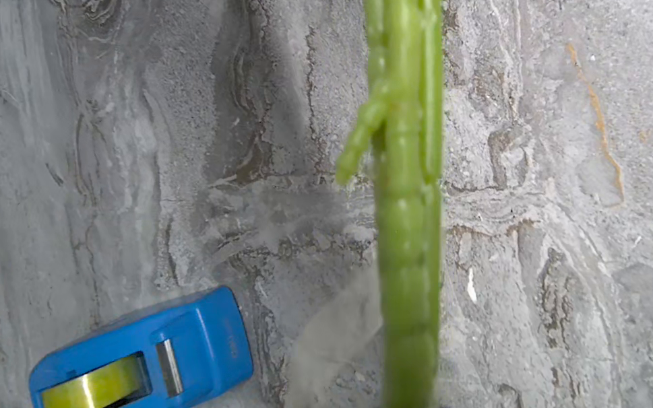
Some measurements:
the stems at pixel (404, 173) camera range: 6.4 centimetres
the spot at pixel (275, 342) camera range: 28.6 centimetres
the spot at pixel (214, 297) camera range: 28.5 centimetres
